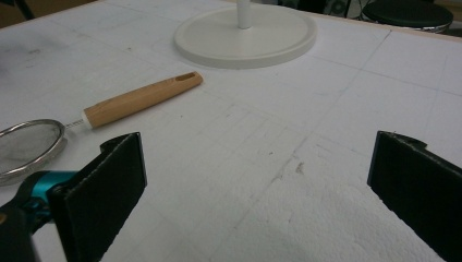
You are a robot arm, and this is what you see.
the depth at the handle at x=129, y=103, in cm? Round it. 22 centimeters.
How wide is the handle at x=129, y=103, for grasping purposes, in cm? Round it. 2 centimeters.
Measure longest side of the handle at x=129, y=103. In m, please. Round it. 0.12 meters.
